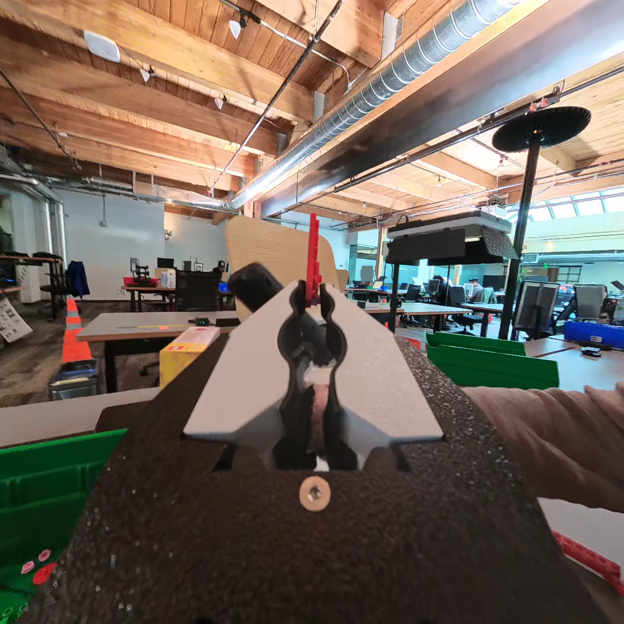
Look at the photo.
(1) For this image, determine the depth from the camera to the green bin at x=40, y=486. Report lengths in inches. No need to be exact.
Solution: 9 in.
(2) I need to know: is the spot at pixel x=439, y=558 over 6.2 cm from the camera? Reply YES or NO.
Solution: NO
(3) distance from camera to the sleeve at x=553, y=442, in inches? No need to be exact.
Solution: The depth is 9 in.
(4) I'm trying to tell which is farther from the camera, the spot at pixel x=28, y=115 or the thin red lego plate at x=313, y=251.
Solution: The spot at pixel x=28, y=115, it's more distant.
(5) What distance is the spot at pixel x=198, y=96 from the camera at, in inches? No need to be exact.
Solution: 144 in, roughly.
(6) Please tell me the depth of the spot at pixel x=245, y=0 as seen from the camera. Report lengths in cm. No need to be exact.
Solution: The spot at pixel x=245, y=0 sits about 234 cm away.
